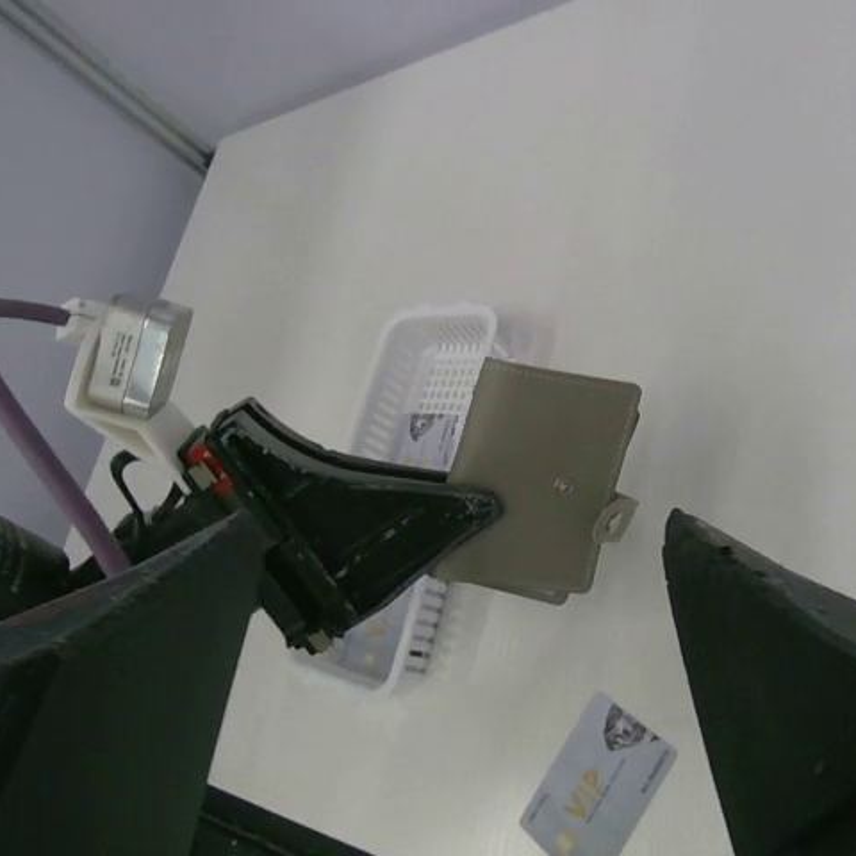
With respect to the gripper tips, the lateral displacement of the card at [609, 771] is 0.073 metres to the right.
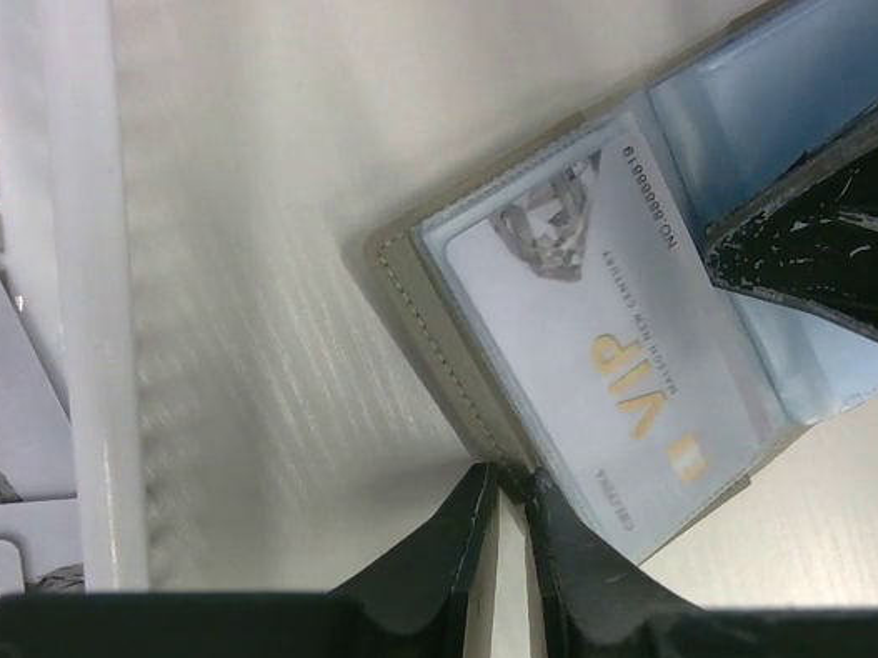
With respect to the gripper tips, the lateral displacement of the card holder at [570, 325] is 0.014 metres to the right.
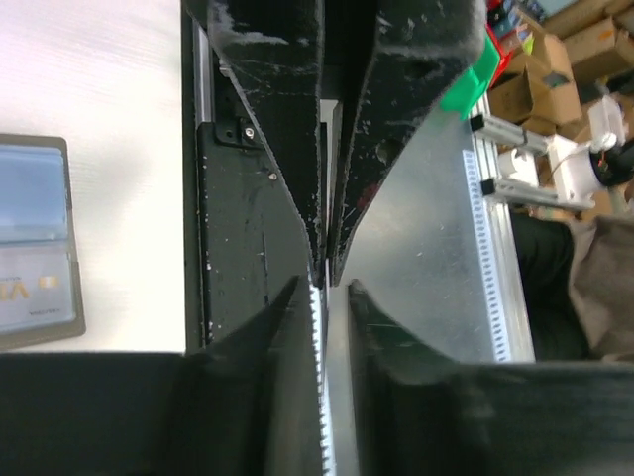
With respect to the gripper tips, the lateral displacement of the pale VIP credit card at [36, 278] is 0.212 metres to the left.
